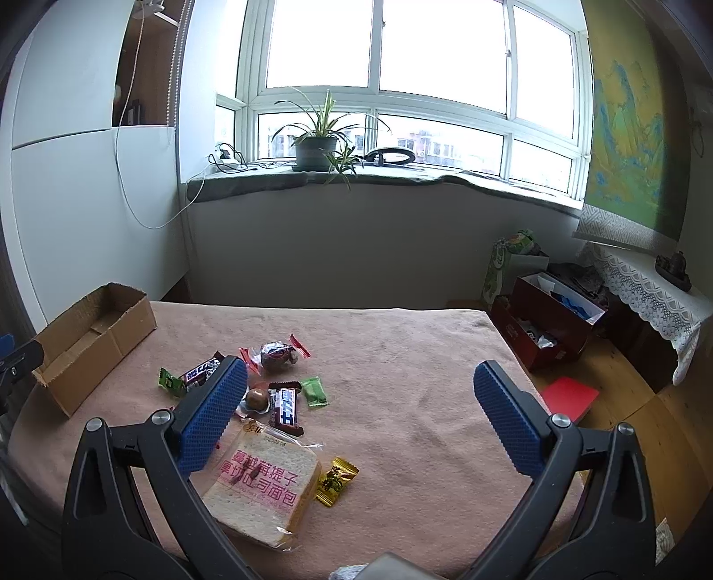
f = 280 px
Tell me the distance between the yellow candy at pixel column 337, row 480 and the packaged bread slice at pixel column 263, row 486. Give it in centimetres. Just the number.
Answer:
6.9
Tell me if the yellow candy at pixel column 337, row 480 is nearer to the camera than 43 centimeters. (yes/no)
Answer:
Yes
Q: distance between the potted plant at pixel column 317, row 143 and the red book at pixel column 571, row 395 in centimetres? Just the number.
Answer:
104.6
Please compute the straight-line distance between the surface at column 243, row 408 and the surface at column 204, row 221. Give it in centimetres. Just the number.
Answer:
73.8
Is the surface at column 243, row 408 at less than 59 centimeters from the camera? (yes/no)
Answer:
Yes
